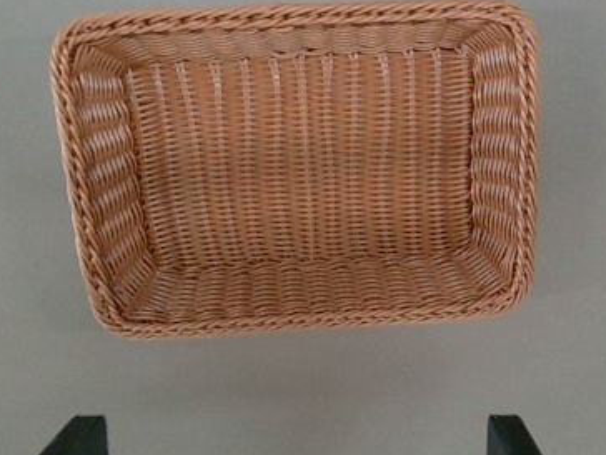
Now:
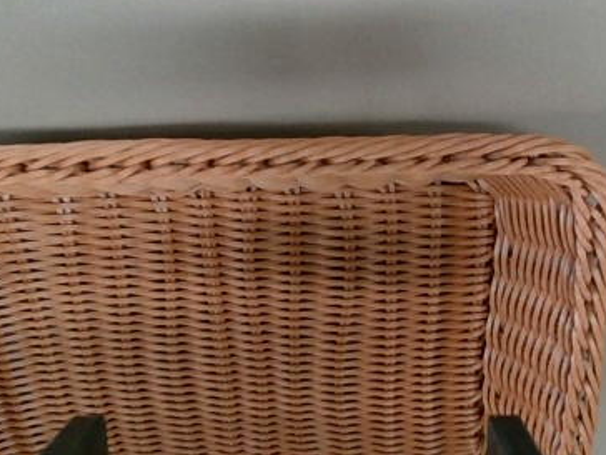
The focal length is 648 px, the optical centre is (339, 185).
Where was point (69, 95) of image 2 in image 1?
[221, 1]
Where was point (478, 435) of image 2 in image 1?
[470, 224]
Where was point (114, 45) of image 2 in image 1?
out of view
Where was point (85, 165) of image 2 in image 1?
[250, 20]
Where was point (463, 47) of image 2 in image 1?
out of view
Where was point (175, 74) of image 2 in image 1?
out of view
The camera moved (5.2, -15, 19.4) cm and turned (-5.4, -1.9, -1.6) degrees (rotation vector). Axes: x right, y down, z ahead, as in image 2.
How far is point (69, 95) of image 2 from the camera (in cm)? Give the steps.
Match in image 1: (221, 1)
Lens distortion: small
Without the rotation = (221, 1) rotated by (5.4, 1.9, 1.6) degrees = (246, -69)
Disparity in x = 246 - 69 = 177 px
Pixels from centre = 246 - 339 = -93 px
Depth = (focal length * move right - pixels from centre * move ahead) / disparity = (648 * 5.2 - (-93) * 19.4) / 177 = (3369.6 - (-1804.2)) / 177 = 5173.8 / 177 = 29.2 cm
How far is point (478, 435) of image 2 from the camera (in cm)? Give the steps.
Match in image 1: (470, 224)
Lens distortion: small
Without the rotation = (470, 224) rotated by (5.4, 1.9, 1.6) degrees = (492, 167)
Disparity in y = 167 - 435 = -268 px
Pixels from centre = 167 - 185 = -18 px
Depth = (focal length * move down - pixels from centre * move ahead) / disparity = (648 * (-15) - (-18) * 19.4) / (-268) = (-9720 - (-349.2)) / (-268) = -9370.8 / (-268) = 35.0 cm
